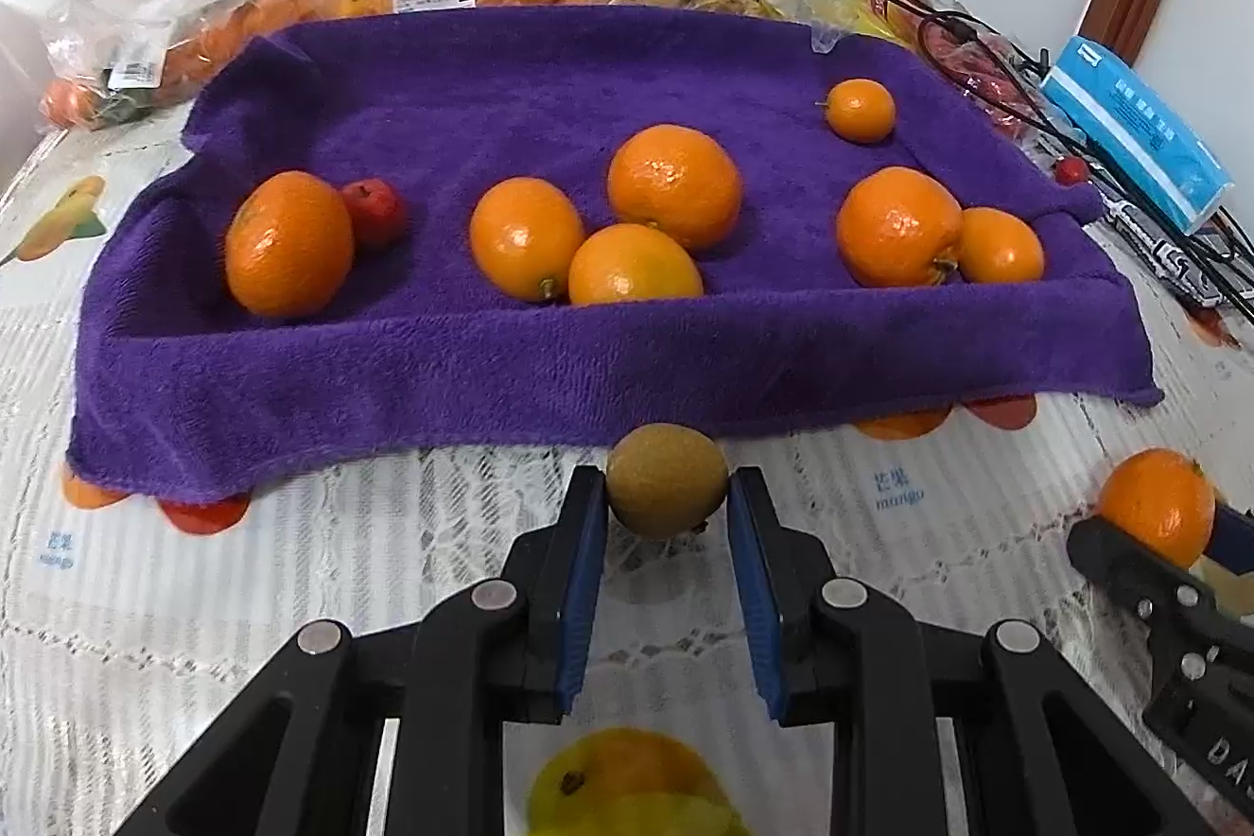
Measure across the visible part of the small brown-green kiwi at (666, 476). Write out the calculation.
True size ~ 2.4 cm
Endpoints: (649, 424), (685, 533)
Size in pixels = sqrt((685 - 649)**2 + (533 - 424)**2) = 115 px
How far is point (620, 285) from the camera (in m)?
0.14
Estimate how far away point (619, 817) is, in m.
0.09
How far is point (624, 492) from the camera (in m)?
0.11
